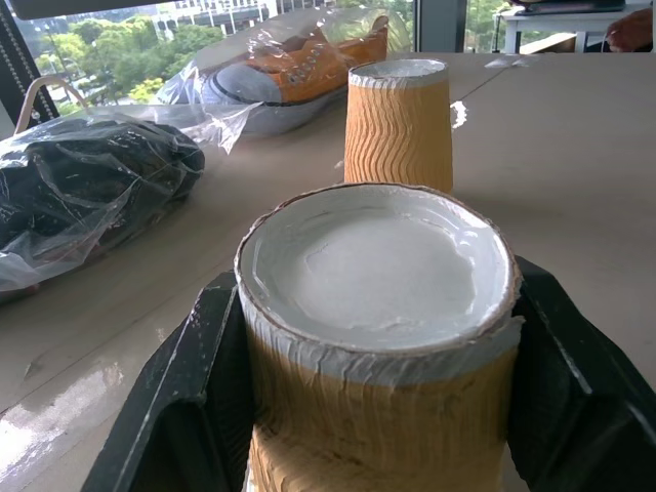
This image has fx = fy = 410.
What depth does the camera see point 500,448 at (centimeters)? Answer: 7.5 cm.
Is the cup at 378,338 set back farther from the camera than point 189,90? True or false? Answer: False.
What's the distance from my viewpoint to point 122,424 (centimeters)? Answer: 5.9 cm.
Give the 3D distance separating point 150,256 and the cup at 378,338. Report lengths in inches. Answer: 7.8 in.
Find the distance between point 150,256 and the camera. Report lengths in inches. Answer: 9.0 in.
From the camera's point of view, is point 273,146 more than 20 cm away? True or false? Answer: True.
